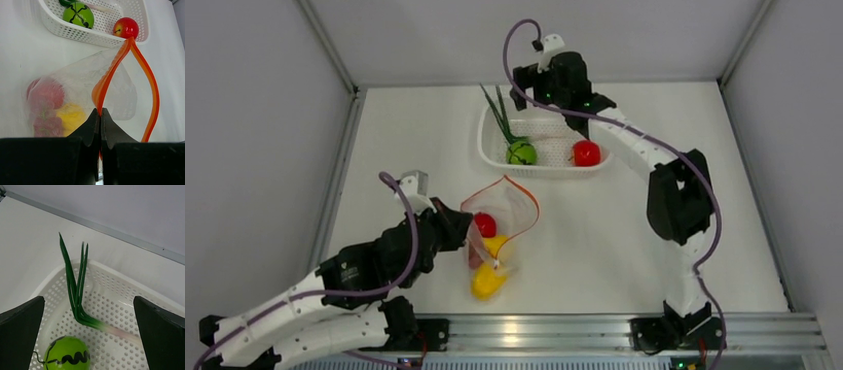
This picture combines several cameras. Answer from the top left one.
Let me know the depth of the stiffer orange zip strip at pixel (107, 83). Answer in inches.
approximately 5.2 inches
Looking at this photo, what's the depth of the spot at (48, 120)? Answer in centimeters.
approximately 31.6 centimeters
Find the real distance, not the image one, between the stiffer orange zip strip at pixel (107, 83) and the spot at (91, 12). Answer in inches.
approximately 12.7 inches
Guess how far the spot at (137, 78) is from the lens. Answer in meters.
approximately 0.526 meters
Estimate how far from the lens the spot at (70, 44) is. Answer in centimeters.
approximately 43.0 centimeters
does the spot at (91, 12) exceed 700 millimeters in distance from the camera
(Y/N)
N
